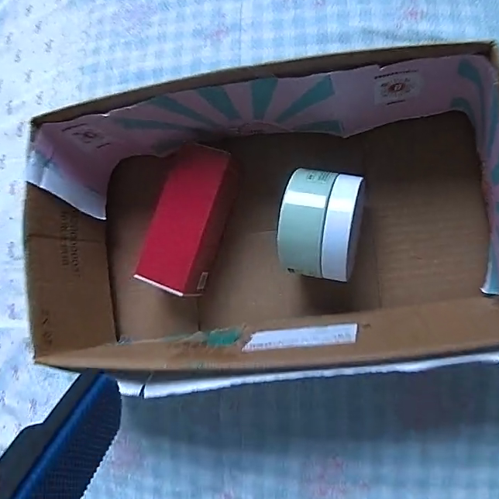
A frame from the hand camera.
Input: Turning the image 90 degrees clockwise, in which half would the cardboard box seen at (x=451, y=205) land, bottom or top?
Output: bottom
Input: If the cardboard box seen at (x=451, y=205) were dragged vertically to the bottom of the photo, would the bottom-right quarter contain it?
Output: yes
